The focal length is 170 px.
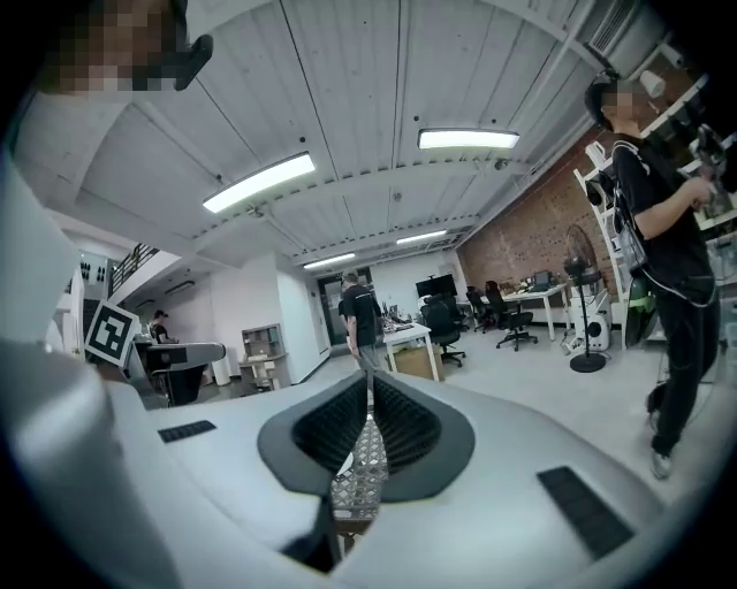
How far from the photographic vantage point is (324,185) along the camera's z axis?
2.172 metres

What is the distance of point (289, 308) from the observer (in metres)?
3.708

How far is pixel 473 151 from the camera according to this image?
76.15 inches

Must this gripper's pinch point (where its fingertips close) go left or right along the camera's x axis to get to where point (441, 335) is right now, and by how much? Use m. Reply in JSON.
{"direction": "right", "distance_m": 1.278}

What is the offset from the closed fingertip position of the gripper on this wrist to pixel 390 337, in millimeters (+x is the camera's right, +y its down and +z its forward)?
(290, 625, 2213)

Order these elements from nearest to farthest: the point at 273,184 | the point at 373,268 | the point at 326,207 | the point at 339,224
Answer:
the point at 273,184 → the point at 326,207 → the point at 339,224 → the point at 373,268

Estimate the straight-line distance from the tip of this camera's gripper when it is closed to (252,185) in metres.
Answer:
1.968

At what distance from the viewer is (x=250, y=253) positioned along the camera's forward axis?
3468 millimetres

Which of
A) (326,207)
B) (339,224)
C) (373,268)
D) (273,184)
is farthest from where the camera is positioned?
(373,268)

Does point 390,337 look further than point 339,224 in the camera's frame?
No

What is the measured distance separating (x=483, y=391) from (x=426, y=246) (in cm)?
436.4

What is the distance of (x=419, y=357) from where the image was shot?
2199mm

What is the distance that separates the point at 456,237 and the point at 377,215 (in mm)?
3127

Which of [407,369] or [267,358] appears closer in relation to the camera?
[407,369]

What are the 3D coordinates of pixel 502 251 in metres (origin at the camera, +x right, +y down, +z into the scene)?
(3.216, -0.899, 3.589)

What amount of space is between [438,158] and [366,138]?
3.686ft

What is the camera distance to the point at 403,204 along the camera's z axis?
10.390 ft

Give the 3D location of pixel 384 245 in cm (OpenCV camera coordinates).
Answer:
(39.3, -122.4, 487.9)

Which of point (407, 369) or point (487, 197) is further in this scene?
point (487, 197)

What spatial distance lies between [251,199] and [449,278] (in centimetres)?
531.7

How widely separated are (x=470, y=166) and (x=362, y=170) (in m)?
1.658

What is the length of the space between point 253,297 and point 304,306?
140.2cm

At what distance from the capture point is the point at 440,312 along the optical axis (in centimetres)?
305.7

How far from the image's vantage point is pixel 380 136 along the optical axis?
5.213 feet

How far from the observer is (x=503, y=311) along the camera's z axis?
2.631 metres

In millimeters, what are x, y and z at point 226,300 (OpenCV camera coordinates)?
(-3417, 299, 3435)

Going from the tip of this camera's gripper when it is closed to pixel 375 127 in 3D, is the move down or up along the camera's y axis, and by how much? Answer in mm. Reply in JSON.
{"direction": "up", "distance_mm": 1767}
